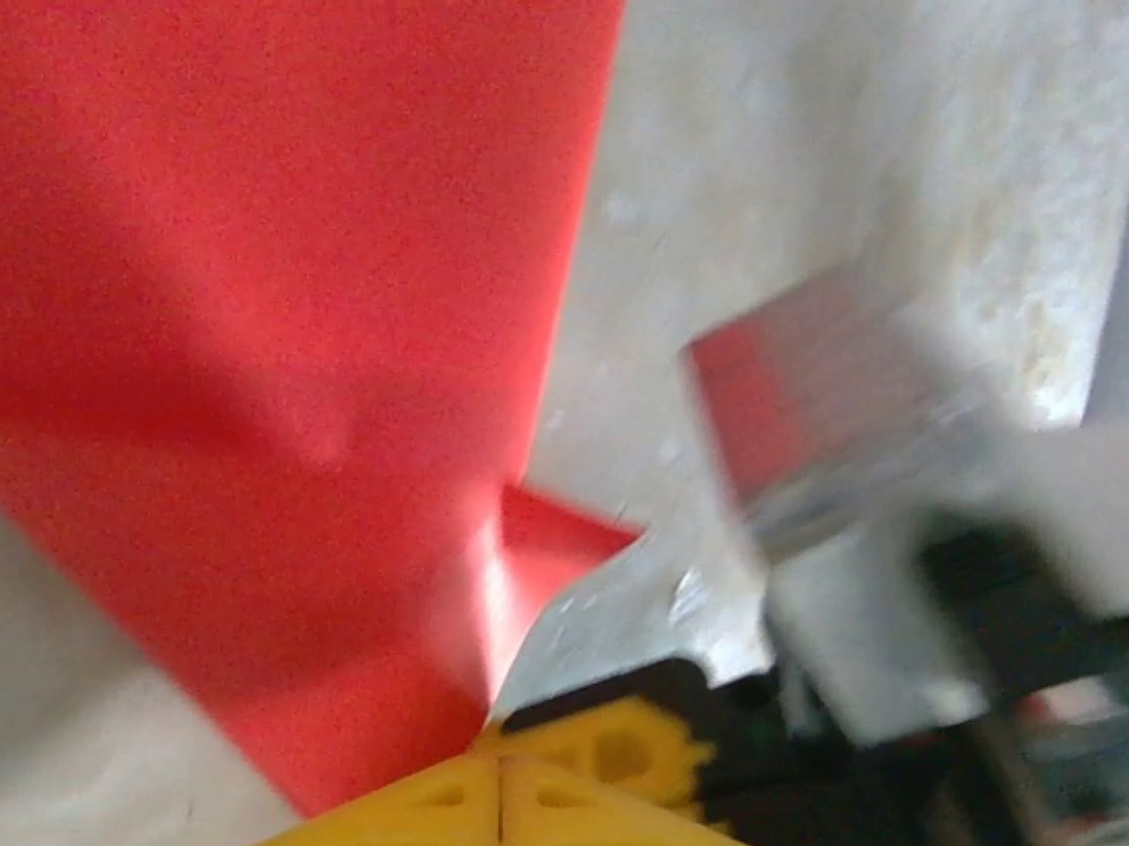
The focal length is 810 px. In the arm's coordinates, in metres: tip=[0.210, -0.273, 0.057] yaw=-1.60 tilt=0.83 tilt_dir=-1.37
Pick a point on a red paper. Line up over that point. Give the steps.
Red paper: pixel (211, 268)
Where the gripper would land: (299, 676)
Gap right in the picture ~ -0.009 m
Gap up in the picture ~ 0.059 m
Picture right, in the arm's axes = (cos(yaw), sin(yaw)) = (cos(-1.60), sin(-1.60)) = (-0.029, -1.000)
Picture up, in the arm's axes = (-sin(yaw), cos(yaw)) = (1.000, -0.029)
Move = gap right * picture right + gap up * picture up = -0.009 * (-0.029, -1.000) + 0.059 * (1.000, -0.029) = (0.059, 0.007) m
New position = tip + move = (0.210, -0.273) + (0.059, 0.007) = (0.269, -0.266) m
Distance to move = sqrt(0.059**2 + 0.007**2) = 0.059 m
Lined up already (within 0.02 m)? 0.059 >= 0.02, so no
